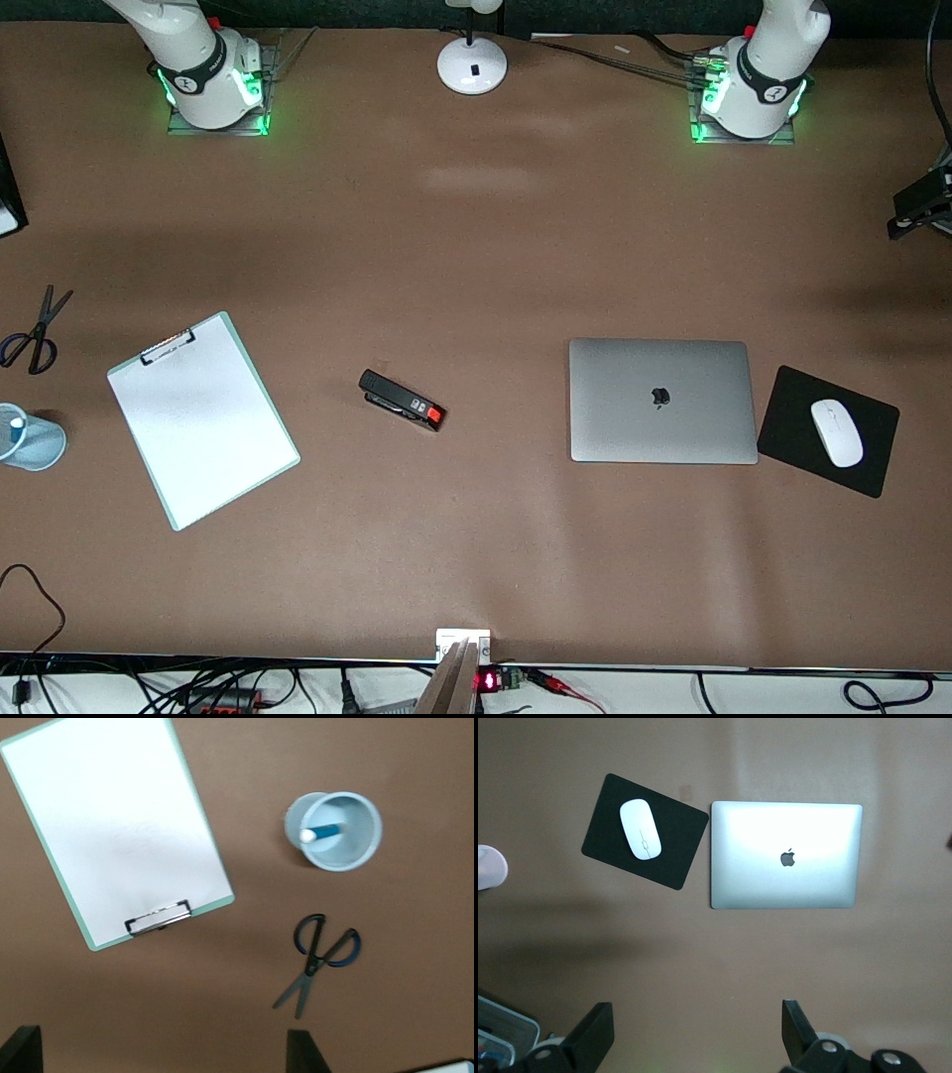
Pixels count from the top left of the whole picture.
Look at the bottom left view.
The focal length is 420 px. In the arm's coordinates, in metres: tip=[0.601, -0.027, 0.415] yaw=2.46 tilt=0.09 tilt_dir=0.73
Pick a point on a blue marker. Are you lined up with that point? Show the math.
Blue marker: at (322, 833)
Where the gripper would land: (188, 869)
Error right in the image ≈ 0.158 m
Error up in the image ≈ 0.052 m
Image right, in the arm's axes = (cos(yaw), sin(yaw)) = (cos(2.46), sin(2.46)) = (-0.777, 0.630)
Image up, in the arm's axes = (-sin(yaw), cos(yaw)) = (-0.630, -0.777)
Move = error right × image right + error up × image up = 0.158 × (-0.777, 0.630) + 0.052 × (-0.630, -0.777) = (-0.156, 0.059) m
New position = tip + move = (0.601, -0.027) + (-0.156, 0.059) = (0.445, 0.032) m
Length of the move = √((-0.156)² + 0.059²) = 0.167 m
Lined up (within 0.02 m)? 0.167 ≥ 0.02, so no
